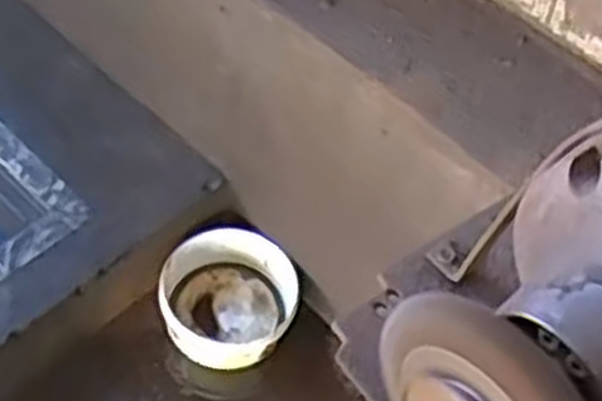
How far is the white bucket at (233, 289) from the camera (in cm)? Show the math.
Opposite edges: (157, 294), (301, 294)
Physical size ≈ 21.7 cm
Apparent size = 301 − 157 = 144 px
Focal length ≈ 980 px
Depth = focal length × physical size ÷ apparent size = 980 × 21.7 ÷ 144 = 147.7 cm
